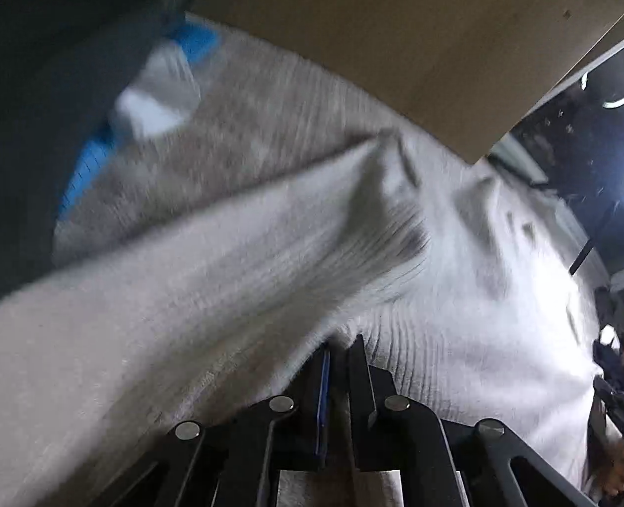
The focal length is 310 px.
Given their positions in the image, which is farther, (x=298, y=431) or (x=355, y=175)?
(x=355, y=175)

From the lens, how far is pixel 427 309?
0.172 meters

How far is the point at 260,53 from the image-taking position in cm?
20.3

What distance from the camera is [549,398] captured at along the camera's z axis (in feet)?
0.640

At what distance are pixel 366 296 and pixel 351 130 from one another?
0.432ft

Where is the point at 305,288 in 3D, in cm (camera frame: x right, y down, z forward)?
(-0.3, 1.6, 14.2)

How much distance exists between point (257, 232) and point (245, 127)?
6.9 cm

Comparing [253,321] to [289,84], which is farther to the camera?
[289,84]

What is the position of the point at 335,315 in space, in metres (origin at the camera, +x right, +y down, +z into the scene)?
(0.010, 0.027, 0.134)

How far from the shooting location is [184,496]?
0.153ft

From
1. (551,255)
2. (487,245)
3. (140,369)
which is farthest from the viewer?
(551,255)

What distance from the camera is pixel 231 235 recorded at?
137mm

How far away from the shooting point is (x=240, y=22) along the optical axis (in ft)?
0.637

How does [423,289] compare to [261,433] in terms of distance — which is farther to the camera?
[423,289]

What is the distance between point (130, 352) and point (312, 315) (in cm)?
7.8

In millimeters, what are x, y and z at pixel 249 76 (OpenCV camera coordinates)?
(-46, -124, 187)

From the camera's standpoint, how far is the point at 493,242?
0.247 metres

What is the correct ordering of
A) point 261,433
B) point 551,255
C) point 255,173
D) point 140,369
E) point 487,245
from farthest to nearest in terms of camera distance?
point 551,255
point 487,245
point 255,173
point 140,369
point 261,433

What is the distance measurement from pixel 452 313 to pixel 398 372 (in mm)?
66

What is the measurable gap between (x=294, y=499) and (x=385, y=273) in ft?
0.399

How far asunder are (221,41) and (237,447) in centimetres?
24.9

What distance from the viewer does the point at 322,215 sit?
16.8cm

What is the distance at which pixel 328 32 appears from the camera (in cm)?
20.6
